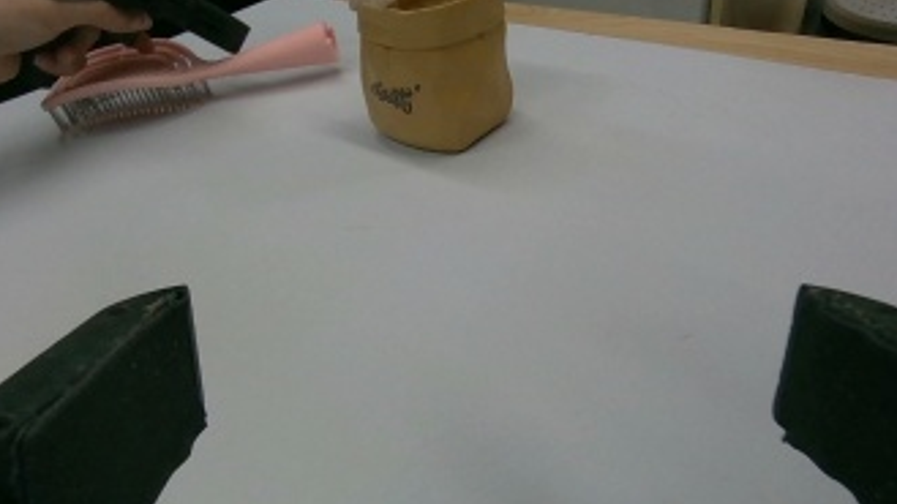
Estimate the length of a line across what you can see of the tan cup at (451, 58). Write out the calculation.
True span: about 7.6 cm
Opposite edges: (360, 65), (504, 55)
Apparent span = sqrt((504 - 360)^2 + (65 - 55)^2) = 144 px
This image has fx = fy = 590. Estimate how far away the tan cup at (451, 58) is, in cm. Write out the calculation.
Distance from the camera = focal length * true span / apparent span = 590 * 7.6 / 144 = 31.1 cm
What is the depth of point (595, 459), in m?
0.17
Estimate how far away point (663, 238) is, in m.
0.24
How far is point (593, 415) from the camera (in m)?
0.18
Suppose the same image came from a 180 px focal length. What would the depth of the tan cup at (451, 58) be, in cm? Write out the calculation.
Distance from the camera = focal length * true span / apparent span = 180 * 7.6 / 144 = 9.5 cm
